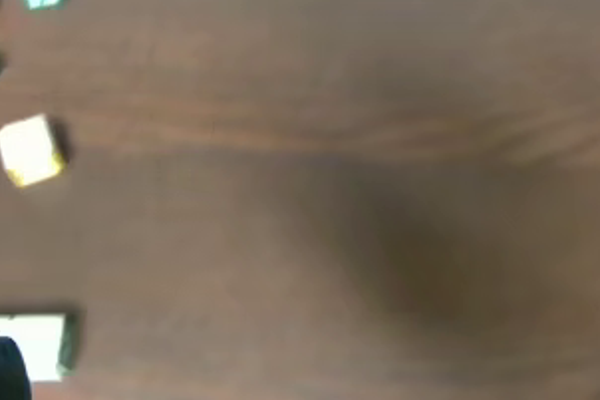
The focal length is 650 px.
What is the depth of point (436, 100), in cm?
52.6
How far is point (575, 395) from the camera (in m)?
0.423
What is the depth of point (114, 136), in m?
0.484
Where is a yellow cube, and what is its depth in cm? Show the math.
Location: (26, 138)
Opposite edges: (19, 122), (40, 180)
Span in the image = √((40 - 19)² + (180 - 122)²) = 62 px
True span ≈ 4.3 cm
Depth = focal length · true span / span in the image = 650 · 4.3 / 62 = 45.1 cm
